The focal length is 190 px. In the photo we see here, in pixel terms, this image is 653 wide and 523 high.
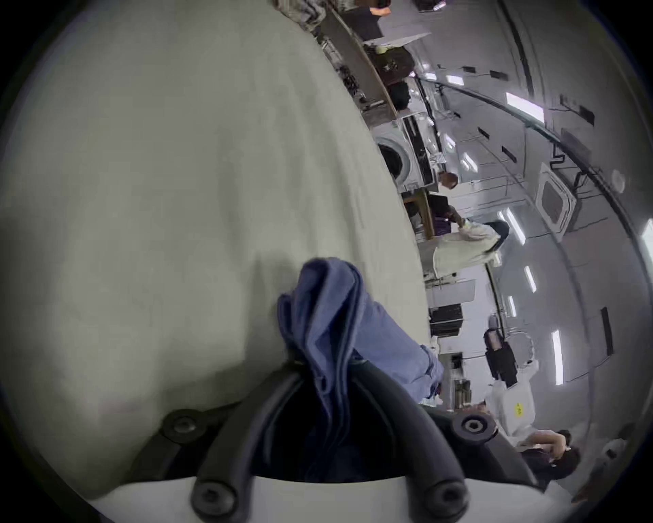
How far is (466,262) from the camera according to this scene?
4.672ft

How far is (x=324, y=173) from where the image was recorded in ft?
0.630

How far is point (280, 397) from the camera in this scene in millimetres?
64

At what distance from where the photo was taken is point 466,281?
4418 mm

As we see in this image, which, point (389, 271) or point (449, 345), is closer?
point (389, 271)

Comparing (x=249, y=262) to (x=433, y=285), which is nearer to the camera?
(x=249, y=262)

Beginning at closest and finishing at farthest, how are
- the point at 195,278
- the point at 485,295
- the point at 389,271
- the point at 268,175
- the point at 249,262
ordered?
the point at 195,278, the point at 249,262, the point at 268,175, the point at 389,271, the point at 485,295

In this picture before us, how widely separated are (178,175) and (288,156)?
0.094 meters

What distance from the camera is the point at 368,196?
1.124ft

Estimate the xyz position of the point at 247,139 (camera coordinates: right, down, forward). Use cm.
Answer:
(-5.0, -7.7, 10.0)

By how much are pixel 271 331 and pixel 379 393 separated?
0.058 meters

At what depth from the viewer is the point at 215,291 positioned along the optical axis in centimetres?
7.4

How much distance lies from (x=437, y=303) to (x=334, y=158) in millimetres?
5718

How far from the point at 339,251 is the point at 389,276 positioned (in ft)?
0.649

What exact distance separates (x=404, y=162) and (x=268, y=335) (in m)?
1.469

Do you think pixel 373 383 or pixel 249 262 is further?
pixel 249 262

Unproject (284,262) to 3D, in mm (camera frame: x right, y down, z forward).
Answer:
(-25, 0, 113)

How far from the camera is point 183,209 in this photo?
65 millimetres

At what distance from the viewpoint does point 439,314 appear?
5.368 meters

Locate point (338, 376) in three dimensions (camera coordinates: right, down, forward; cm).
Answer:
(0.5, 5.3, 8.0)

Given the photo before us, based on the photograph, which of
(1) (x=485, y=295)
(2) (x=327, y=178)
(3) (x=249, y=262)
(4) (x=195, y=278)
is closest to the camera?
(4) (x=195, y=278)

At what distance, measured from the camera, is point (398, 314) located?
0.372 meters

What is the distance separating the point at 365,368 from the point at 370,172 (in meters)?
0.450
